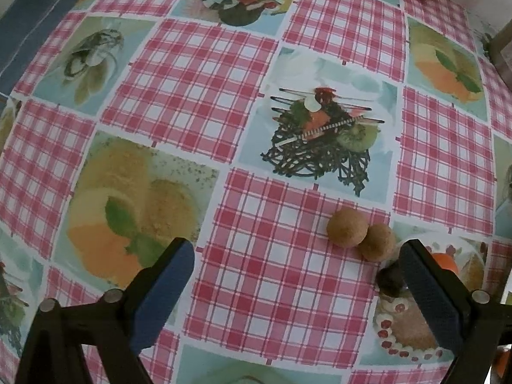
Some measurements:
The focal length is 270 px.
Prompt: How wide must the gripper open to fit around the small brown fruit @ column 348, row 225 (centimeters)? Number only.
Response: 2.5

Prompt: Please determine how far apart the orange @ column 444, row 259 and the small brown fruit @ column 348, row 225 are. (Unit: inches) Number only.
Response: 3.0

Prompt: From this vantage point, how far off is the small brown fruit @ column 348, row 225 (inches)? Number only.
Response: 6.3

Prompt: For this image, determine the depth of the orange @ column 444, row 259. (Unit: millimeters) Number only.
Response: 156

